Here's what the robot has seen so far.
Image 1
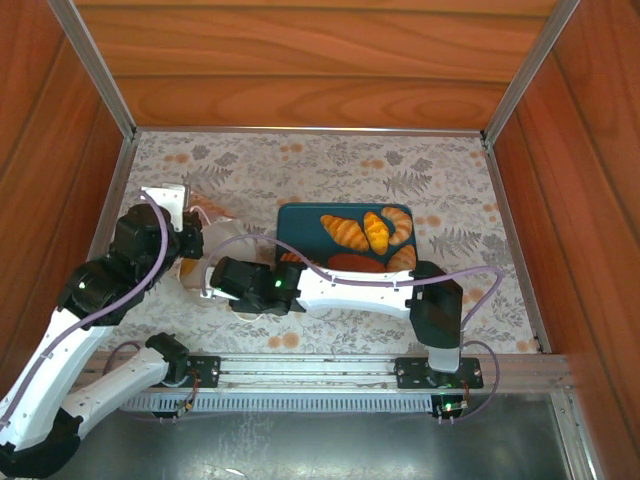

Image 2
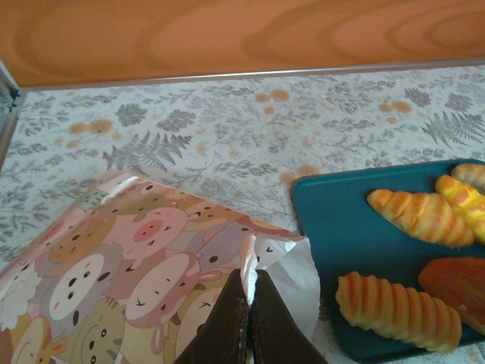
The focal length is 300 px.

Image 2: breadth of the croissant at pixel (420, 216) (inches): 2.8
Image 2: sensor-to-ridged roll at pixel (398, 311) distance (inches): 13.6
